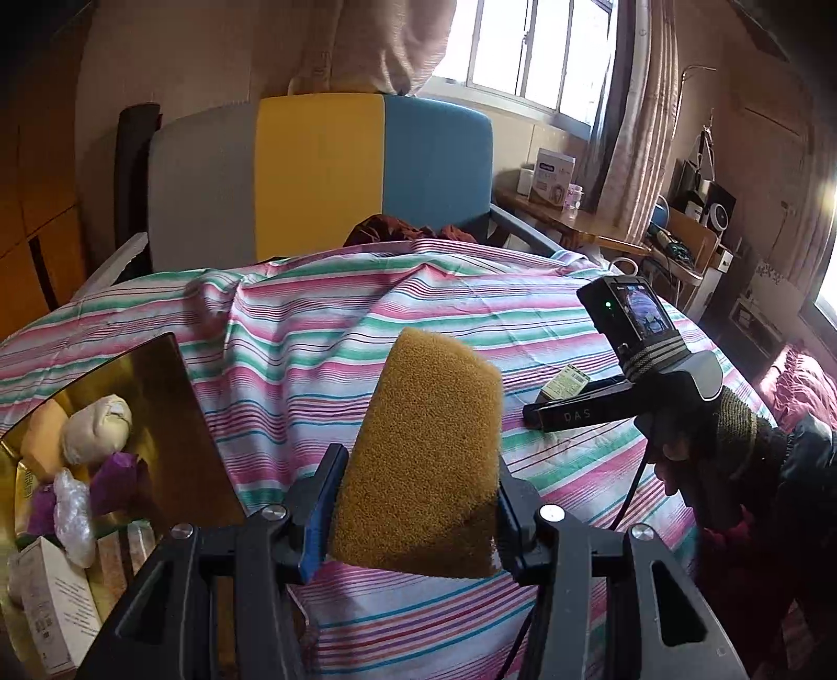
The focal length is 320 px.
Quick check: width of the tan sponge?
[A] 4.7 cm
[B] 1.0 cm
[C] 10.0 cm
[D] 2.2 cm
[A] 4.7 cm
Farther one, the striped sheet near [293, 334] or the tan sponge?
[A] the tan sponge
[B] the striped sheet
[B] the striped sheet
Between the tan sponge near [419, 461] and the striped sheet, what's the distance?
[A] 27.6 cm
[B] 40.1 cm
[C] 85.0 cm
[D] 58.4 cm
[A] 27.6 cm
